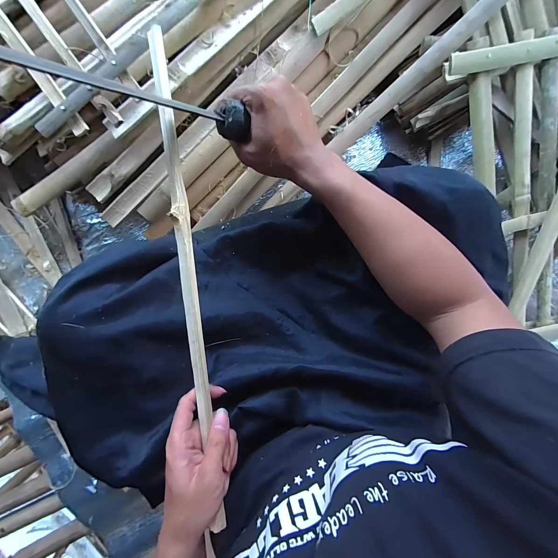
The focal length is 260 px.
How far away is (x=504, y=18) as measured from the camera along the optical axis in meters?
0.379

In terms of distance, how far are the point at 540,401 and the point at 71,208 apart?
0.730 m

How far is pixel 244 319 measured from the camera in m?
0.373

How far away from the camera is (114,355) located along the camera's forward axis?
33.2 cm

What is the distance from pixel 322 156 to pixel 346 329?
0.745 feet

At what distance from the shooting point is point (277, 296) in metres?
0.385

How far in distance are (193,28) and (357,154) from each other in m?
0.329

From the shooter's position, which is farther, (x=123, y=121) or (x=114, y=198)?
(x=114, y=198)

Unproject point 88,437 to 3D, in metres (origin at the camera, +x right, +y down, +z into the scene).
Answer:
(-0.257, 0.213, 0.351)

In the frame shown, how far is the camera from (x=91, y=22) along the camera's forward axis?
0.349 m

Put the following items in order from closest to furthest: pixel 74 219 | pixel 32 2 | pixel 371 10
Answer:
1. pixel 32 2
2. pixel 371 10
3. pixel 74 219

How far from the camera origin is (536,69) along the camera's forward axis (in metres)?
0.390

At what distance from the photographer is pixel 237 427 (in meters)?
0.338

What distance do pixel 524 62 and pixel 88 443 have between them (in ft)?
2.671

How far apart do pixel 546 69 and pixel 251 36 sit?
43.9cm

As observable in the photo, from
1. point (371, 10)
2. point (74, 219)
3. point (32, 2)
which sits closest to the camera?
point (32, 2)

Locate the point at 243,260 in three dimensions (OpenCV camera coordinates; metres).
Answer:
(-0.054, -0.029, 0.399)

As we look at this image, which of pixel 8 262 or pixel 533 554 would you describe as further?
pixel 8 262

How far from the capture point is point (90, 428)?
352 mm

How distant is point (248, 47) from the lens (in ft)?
1.305

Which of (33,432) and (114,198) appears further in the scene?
(33,432)

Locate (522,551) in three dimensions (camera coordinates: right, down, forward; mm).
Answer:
(133, 149, 143)

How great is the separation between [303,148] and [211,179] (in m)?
0.251
